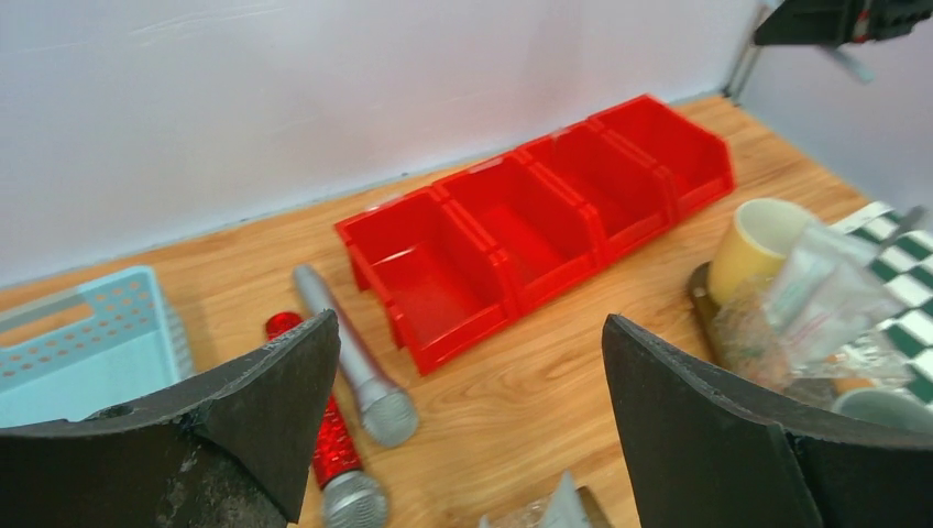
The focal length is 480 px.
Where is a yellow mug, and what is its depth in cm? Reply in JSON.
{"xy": [769, 219], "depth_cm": 47.0}
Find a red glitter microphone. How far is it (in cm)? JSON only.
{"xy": [354, 497], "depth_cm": 35.9}
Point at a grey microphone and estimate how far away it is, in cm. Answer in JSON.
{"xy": [383, 400], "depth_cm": 41.3}
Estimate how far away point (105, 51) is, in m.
0.444
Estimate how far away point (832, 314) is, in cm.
35.3
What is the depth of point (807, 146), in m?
0.787
